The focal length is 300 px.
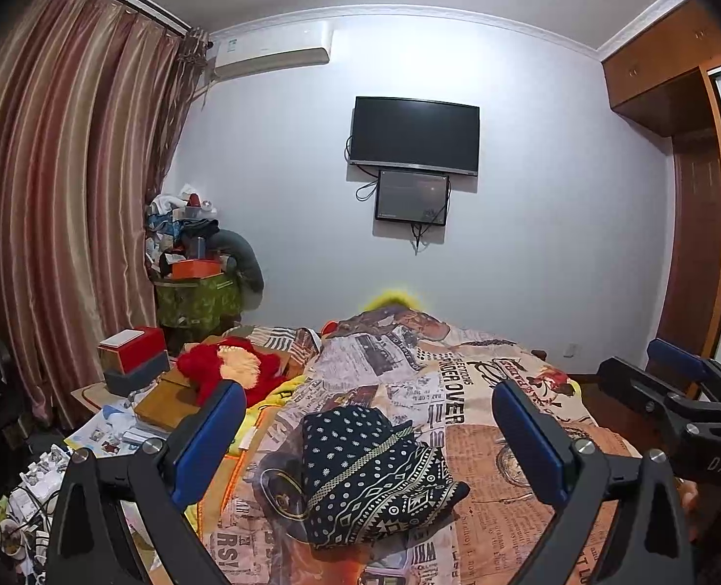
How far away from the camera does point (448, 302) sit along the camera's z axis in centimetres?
174.6

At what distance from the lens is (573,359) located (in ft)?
5.559

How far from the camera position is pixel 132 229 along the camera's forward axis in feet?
4.431

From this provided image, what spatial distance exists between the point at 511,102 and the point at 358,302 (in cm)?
160.7

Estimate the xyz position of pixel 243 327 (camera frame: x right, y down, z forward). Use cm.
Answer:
(-51.6, 15.2, 124.4)

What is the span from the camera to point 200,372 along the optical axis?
63.4 centimetres

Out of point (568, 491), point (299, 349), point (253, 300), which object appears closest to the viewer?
point (568, 491)

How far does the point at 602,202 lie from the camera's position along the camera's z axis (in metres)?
1.435

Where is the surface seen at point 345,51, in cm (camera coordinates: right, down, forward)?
(-10.6, -156.2, 147.4)

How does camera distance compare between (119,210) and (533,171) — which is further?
(533,171)

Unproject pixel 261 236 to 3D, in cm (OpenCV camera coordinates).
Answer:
(-62.5, -35.8, 180.9)

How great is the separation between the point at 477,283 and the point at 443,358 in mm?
972

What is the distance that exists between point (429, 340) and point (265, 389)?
53.3cm

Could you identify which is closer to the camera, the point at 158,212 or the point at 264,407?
the point at 264,407

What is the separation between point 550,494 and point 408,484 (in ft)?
1.112

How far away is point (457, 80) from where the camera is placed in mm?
1427

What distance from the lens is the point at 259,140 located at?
168.3 cm

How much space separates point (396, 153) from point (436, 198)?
0.334m

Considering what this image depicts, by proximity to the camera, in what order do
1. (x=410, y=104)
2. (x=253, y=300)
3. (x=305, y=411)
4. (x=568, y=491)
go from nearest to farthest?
(x=568, y=491)
(x=305, y=411)
(x=410, y=104)
(x=253, y=300)

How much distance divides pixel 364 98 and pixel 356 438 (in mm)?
1712

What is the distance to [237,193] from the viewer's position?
176.8 cm

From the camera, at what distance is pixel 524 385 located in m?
0.687
